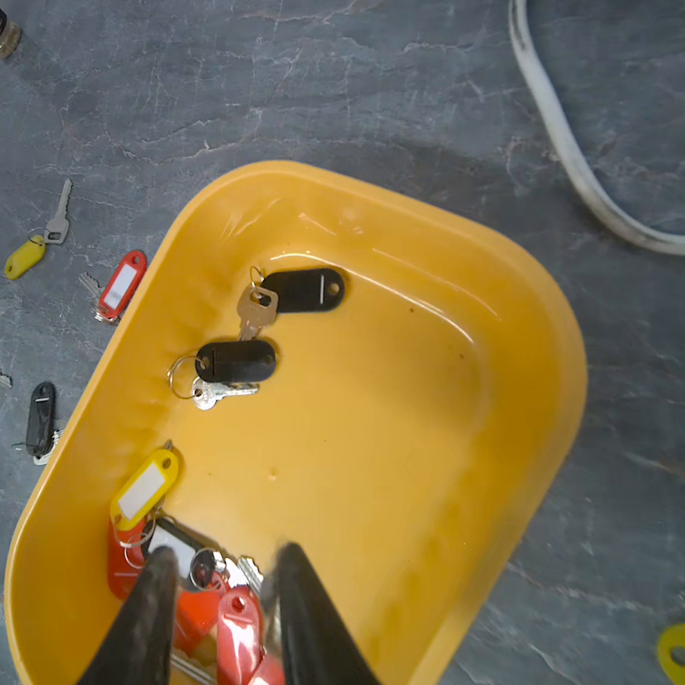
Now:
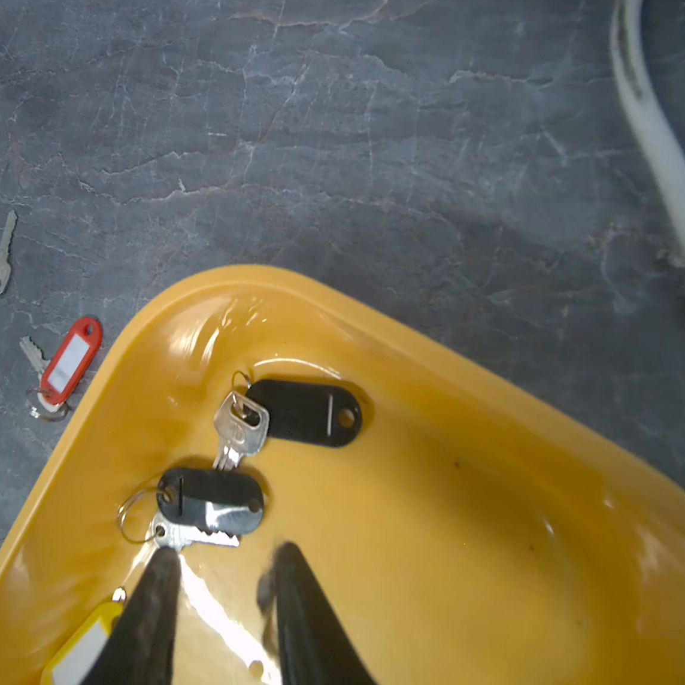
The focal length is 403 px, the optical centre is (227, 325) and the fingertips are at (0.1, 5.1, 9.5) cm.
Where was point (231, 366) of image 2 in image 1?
[249, 264]
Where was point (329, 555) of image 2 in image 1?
[323, 387]
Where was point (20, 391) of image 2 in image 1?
[81, 314]
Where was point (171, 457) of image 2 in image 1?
[205, 337]
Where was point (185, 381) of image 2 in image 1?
[216, 270]
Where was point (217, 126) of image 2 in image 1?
[233, 98]
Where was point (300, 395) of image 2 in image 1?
[300, 279]
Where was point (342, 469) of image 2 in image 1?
[331, 326]
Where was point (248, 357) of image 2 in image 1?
[261, 257]
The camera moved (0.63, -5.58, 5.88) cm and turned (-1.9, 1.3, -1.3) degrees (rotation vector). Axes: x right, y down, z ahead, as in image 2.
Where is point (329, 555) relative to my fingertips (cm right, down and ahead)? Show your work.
Match in image 1: (323, 387)
Lens distortion: small
With the camera's turn undone = (323, 387) rotated by (1.9, -1.3, 1.3) degrees = (312, 375)
Disparity in y = 375 − 555 = -180 px
Pixels from centre = 375 − 325 = 50 px
Depth = (focal length × move down − pixels from centre × move ahead) ÷ disparity = (403 × (-5.58) − 50 × 5.88) ÷ (-180) = (-2248.74 − 294) ÷ (-180) = -2542.74 ÷ (-180) = 14.1 cm
Right of the camera ≈ 3.6 cm
Down from the camera ≈ 7.5 cm
Offset = (right, down, depth) − fingertips = (3.6, 7.5, 14.1) − (0.1, 5.1, 9.5) = (3.5, 2.4, 4.6) cm
Between the fingers? no
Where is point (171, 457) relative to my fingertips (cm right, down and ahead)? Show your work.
Match in image 1: (205, 337)
Lens distortion: small
With the camera's turn undone = (205, 337) rotated by (1.9, -1.3, 1.3) degrees = (196, 323)
Disparity in y = 323 − 457 = -134 px
Pixels from centre = 323 − 325 = -2 px
Depth = (focal length × move down − pixels from centre × move ahead) ÷ disparity = (403 × (-5.58) − (-2) × 5.88) ÷ (-134) = (-2248.74 − (-11.76)) ÷ (-134) = -2236.98 ÷ (-134) = 16.7 cm
Right of the camera ≈ -2.3 cm
Down from the camera ≈ 5.1 cm
Offset = (right, down, depth) − fingertips = (-2.3, 5.1, 16.7) − (0.1, 5.1, 9.5) = (-2.4, 0.0, 7.2) cm
Between the fingers? no
